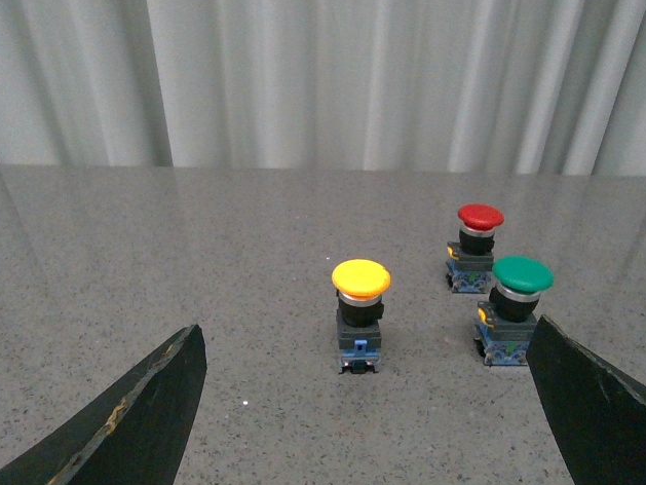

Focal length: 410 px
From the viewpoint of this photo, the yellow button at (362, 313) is 27 cm away.
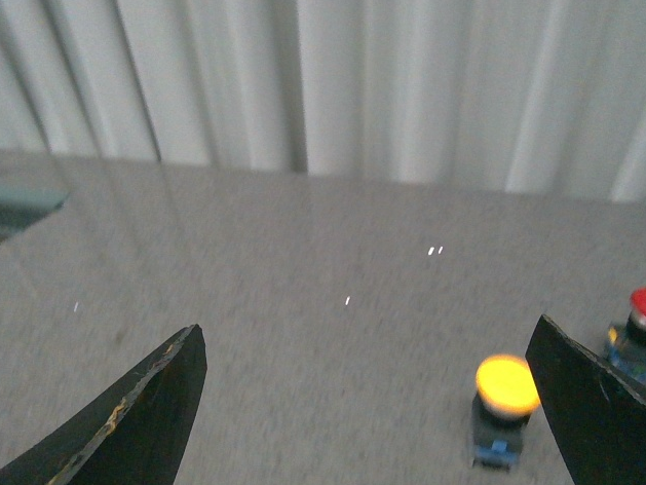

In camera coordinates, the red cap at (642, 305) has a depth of 27 cm.
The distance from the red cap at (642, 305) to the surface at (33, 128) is 93 cm.
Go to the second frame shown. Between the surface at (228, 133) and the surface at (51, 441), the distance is 65 cm.
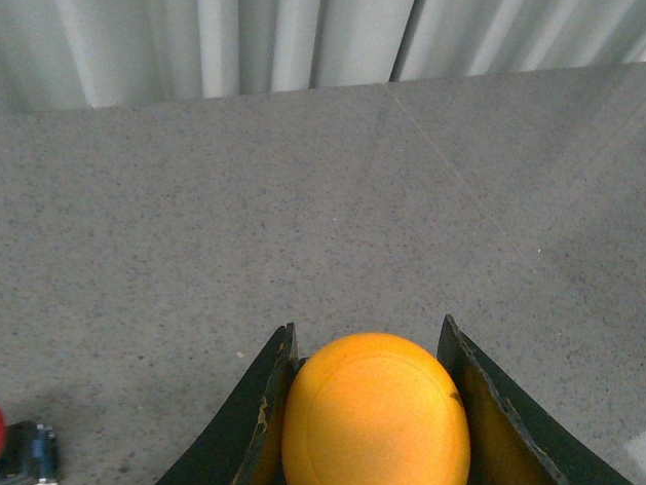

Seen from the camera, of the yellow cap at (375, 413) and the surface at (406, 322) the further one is the surface at (406, 322).
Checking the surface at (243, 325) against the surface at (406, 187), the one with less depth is the surface at (243, 325).
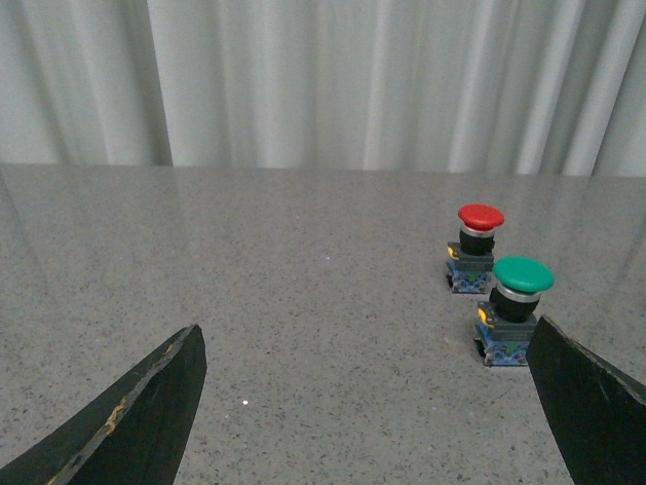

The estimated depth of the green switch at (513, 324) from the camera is 28 cm.
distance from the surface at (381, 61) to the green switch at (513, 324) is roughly 46 cm
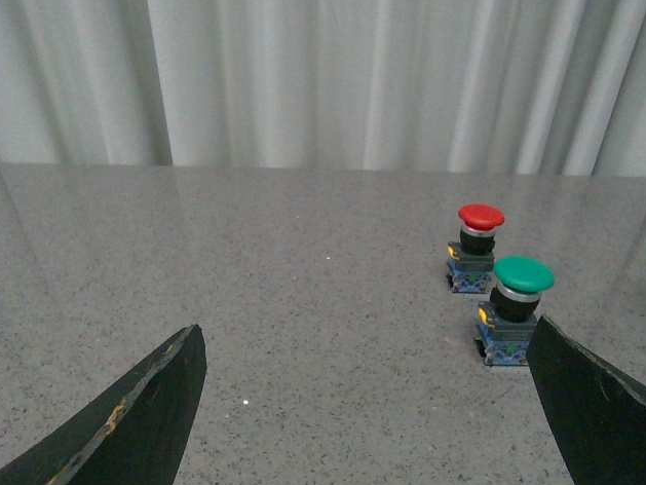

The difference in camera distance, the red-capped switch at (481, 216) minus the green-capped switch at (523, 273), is 8 cm.
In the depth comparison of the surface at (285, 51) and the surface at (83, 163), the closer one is the surface at (285, 51).
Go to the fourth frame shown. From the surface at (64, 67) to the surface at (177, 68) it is 18 cm.
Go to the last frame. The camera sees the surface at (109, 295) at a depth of 37 cm.
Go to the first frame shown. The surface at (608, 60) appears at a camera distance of 59 cm.
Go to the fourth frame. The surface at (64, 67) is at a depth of 63 cm.
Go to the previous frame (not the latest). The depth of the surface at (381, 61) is 60 cm.
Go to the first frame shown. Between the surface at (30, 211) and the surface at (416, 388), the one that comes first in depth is the surface at (416, 388).
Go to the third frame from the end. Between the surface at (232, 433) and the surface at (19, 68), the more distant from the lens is the surface at (19, 68).
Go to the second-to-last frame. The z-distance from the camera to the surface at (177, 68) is 61 cm.
